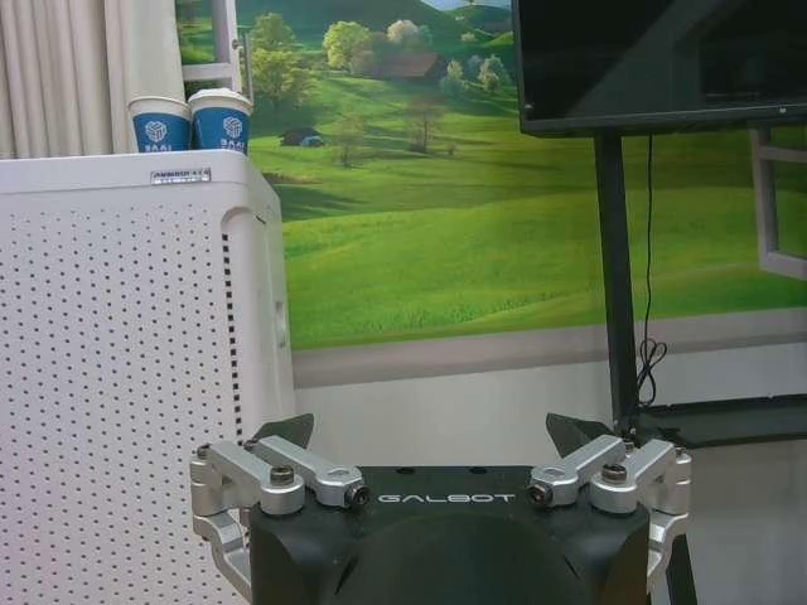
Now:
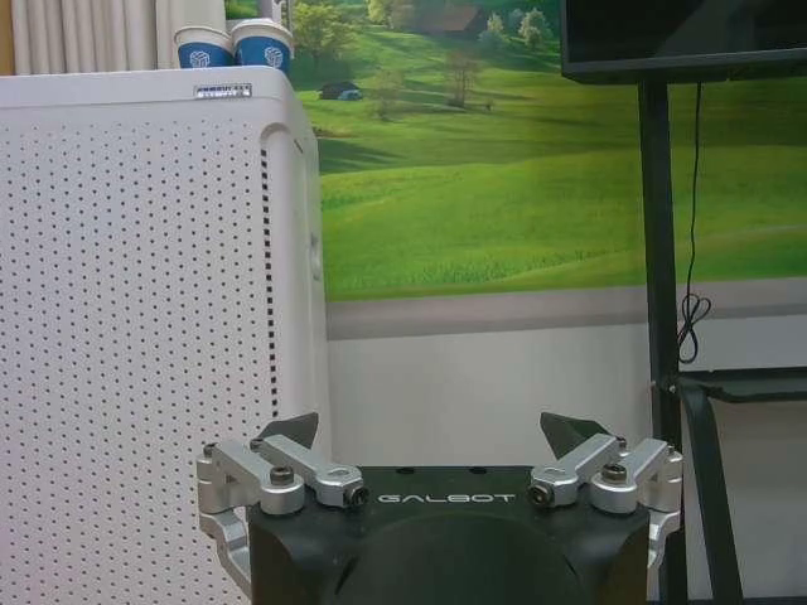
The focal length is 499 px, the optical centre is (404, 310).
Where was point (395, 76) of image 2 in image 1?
[356, 122]
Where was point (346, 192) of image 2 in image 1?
[310, 239]
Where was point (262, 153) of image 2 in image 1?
[224, 237]
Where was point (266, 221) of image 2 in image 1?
[230, 306]
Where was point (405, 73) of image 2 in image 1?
[366, 119]
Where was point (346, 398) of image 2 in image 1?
[315, 446]
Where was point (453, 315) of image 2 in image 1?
[420, 359]
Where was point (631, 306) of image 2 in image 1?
[591, 345]
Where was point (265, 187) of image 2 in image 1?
[227, 271]
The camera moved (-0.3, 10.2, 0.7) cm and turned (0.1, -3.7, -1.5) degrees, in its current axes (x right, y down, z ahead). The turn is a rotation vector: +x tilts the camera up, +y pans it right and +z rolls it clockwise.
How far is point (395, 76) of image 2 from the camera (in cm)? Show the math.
In image 1: (356, 122)
Lens distortion: small
With the camera's turn undone = (356, 122) rotated by (-0.1, 3.7, 1.5) degrees = (393, 123)
Shift in y = 123 - 76 = 47 px
Pixels from centre = 123 - 310 = -187 px
Depth = (focal length * move down - pixels from centre * move ahead) / shift = (499 * 10.2 - (-187) * 0.7) / 47 = (5089.8 - (-130.9)) / 47 = 5220.7 / 47 = 111.1 cm
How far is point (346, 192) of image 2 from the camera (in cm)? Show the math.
In image 1: (310, 239)
Lens distortion: small
With the camera's turn undone = (310, 239) rotated by (-0.1, 3.7, 1.5) degrees = (345, 239)
Shift in y = 239 - 192 = 47 px
Pixels from centre = 239 - 310 = -71 px
Depth = (focal length * move down - pixels from centre * move ahead) / shift = (499 * 10.2 - (-71) * 0.7) / 47 = (5089.8 - (-49.7)) / 47 = 5139.5 / 47 = 109.4 cm
